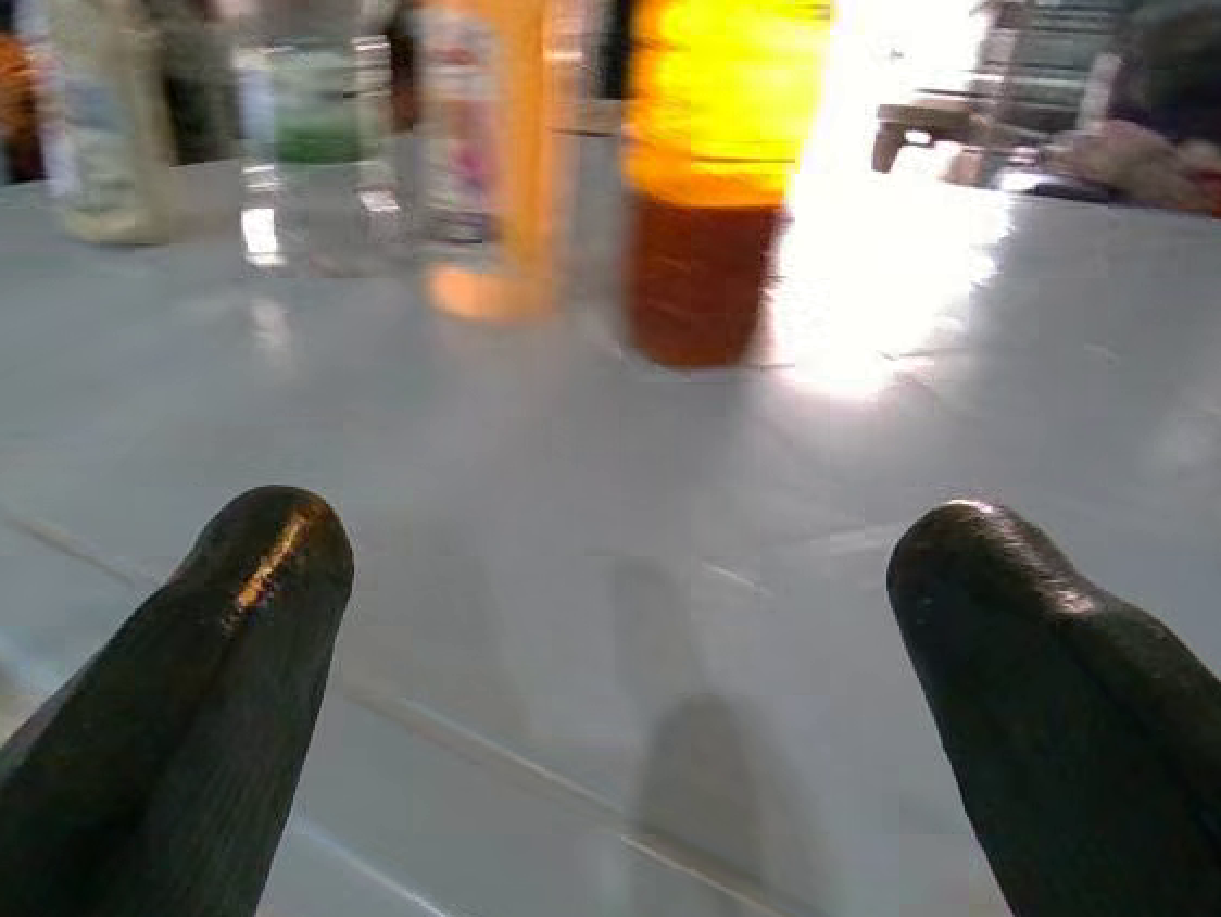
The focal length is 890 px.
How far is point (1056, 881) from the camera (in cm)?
7.5
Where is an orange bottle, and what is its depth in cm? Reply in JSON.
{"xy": [728, 70], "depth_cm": 27.6}
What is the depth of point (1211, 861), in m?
0.060
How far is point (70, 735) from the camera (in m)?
0.062
